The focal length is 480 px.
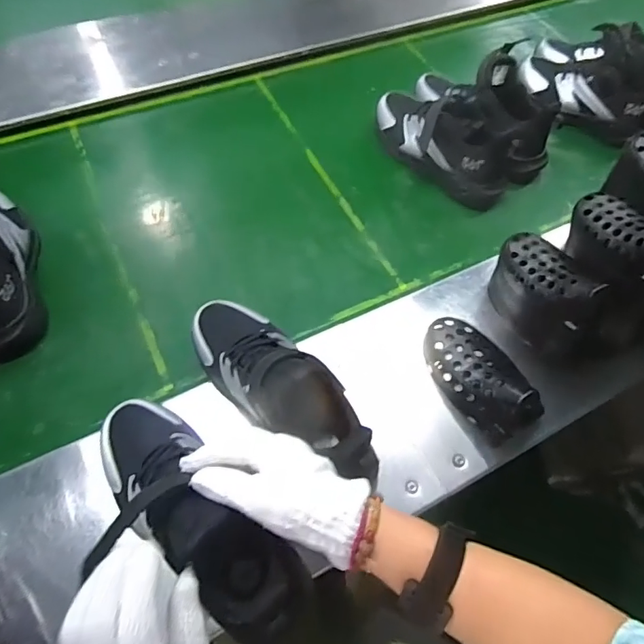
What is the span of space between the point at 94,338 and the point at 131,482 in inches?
9.26

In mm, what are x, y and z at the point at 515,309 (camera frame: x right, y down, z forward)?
(247, -16, 600)

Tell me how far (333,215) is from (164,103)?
0.378 metres

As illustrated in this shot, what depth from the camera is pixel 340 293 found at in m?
0.675

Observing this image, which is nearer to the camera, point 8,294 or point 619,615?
point 619,615

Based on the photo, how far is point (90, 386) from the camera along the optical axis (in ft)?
1.936

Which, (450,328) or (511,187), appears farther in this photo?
(511,187)

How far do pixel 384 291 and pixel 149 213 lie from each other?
37.0 centimetres

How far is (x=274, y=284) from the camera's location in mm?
687

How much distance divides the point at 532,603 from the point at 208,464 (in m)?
0.257

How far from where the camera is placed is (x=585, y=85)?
0.803m

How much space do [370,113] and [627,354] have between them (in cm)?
57.0

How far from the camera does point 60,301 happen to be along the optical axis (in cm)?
63.2

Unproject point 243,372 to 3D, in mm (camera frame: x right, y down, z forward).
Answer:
(-76, 49, 475)

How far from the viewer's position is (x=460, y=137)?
0.706 meters

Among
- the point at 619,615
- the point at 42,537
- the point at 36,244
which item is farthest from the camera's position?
the point at 36,244

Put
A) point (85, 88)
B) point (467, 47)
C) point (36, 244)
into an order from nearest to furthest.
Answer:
point (36, 244)
point (467, 47)
point (85, 88)

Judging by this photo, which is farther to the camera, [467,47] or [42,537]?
[467,47]

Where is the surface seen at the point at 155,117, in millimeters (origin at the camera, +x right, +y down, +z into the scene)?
(-280, -345, 823)

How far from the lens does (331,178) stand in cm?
76.7

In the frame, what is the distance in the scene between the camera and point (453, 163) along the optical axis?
28.33 inches

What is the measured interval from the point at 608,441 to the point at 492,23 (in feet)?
3.011

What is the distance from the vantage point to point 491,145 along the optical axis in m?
0.687
